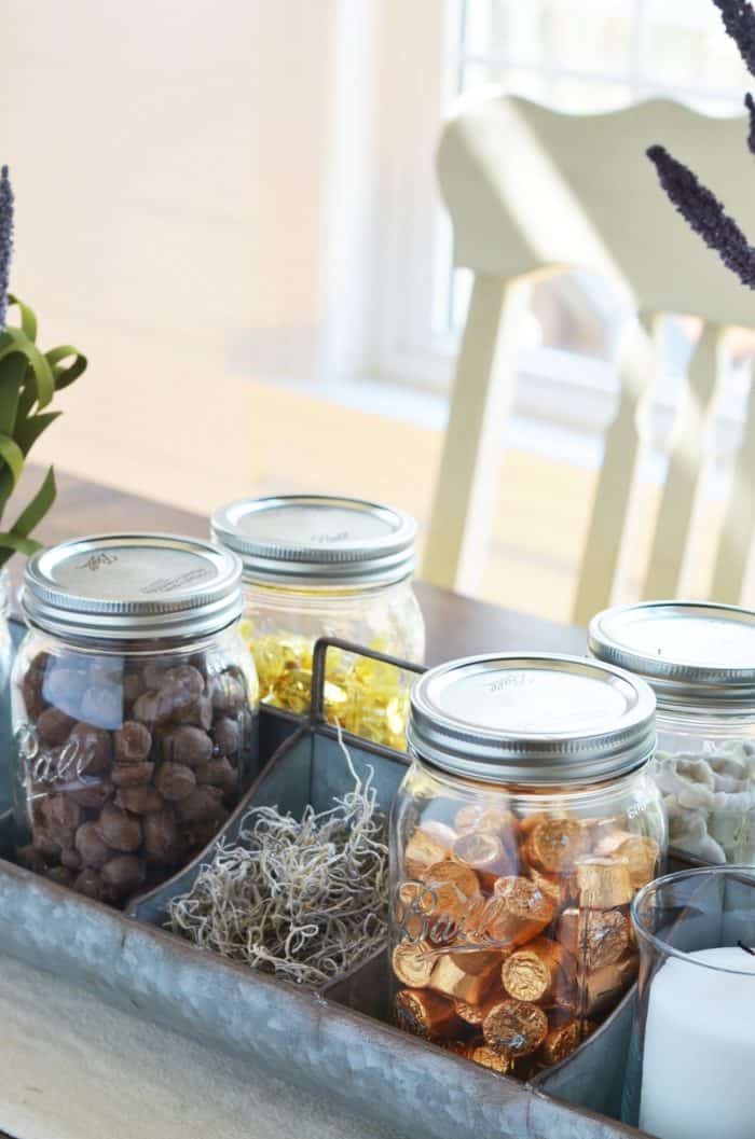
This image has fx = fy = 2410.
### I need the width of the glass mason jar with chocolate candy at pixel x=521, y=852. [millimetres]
79

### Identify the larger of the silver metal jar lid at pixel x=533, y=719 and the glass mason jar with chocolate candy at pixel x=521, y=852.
glass mason jar with chocolate candy

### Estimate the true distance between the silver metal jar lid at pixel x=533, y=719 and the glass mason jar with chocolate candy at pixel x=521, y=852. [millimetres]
40

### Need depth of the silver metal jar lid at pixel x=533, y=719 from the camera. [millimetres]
719

